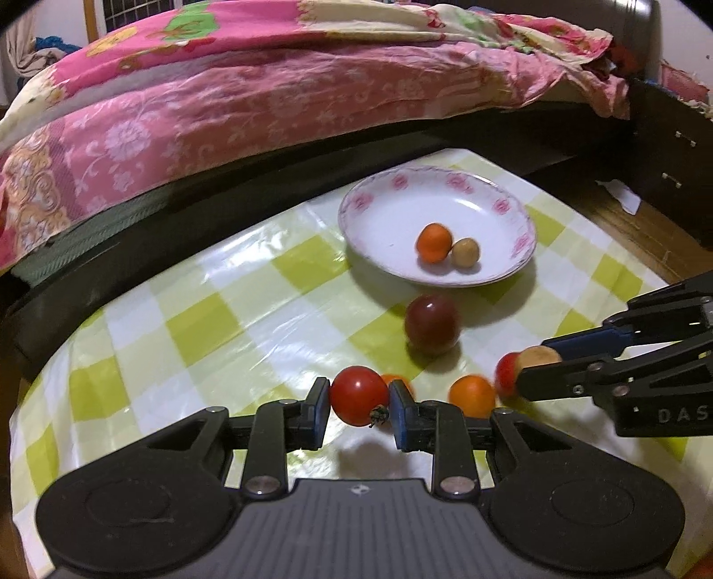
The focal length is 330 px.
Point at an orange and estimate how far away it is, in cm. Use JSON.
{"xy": [434, 242], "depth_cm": 26.7}
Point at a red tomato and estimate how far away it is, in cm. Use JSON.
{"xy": [357, 390], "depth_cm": 14.6}
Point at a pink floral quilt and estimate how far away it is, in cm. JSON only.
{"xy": [191, 89], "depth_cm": 23.7}
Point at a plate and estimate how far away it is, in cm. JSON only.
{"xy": [384, 212], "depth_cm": 33.2}
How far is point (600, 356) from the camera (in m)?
0.123
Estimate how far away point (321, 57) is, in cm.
28.8
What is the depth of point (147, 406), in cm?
20.4
